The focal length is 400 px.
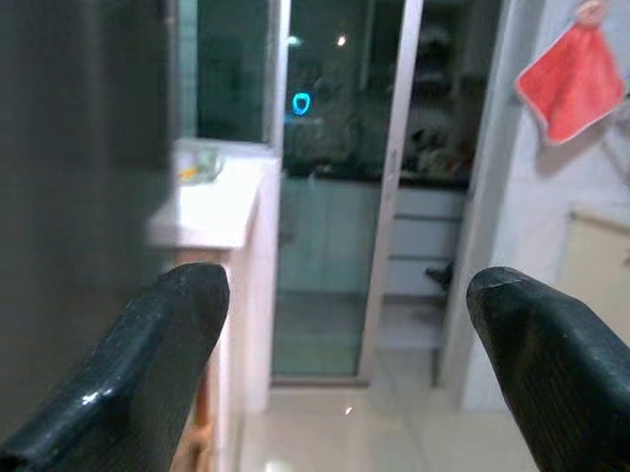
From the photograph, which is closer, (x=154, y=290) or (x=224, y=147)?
(x=154, y=290)

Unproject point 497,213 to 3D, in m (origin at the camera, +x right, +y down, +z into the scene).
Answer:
(0.527, -0.064, 1.168)

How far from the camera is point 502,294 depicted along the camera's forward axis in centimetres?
8.5

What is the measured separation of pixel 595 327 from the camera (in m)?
0.067

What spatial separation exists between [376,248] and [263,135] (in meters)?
0.495

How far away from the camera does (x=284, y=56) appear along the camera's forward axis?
3.358ft

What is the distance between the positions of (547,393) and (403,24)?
4.019ft

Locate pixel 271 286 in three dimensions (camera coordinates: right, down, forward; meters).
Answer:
(-0.128, 0.142, 1.126)

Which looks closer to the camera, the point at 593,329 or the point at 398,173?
the point at 593,329

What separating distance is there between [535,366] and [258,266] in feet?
3.490

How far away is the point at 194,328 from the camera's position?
80mm

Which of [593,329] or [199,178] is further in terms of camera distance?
[199,178]

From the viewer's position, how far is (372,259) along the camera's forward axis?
4.231 feet

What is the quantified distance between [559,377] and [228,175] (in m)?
1.009

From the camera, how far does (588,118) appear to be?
3.345ft

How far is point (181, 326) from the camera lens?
75 mm

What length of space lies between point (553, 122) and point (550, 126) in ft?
0.038

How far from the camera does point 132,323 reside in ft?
0.226

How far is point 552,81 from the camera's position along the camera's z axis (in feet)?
3.384

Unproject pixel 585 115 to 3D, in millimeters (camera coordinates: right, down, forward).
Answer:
(686, -308, 1018)
